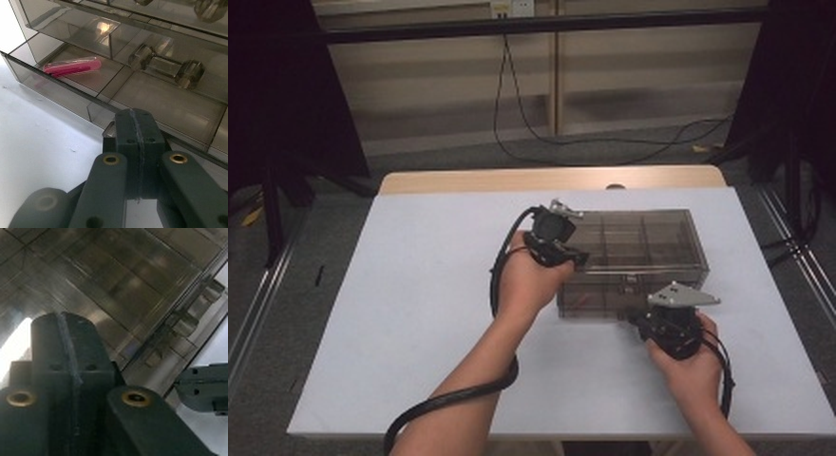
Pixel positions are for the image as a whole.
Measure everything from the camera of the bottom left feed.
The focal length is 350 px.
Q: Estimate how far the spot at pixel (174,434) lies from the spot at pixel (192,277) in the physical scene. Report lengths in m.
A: It comes to 0.099 m.
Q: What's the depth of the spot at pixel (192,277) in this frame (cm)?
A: That's 15.3 cm.
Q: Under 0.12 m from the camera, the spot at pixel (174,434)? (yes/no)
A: Yes.
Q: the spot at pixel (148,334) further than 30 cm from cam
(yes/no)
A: No.
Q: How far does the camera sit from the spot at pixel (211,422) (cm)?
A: About 24.4 cm.
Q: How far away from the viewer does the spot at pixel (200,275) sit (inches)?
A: Roughly 6.1 in.
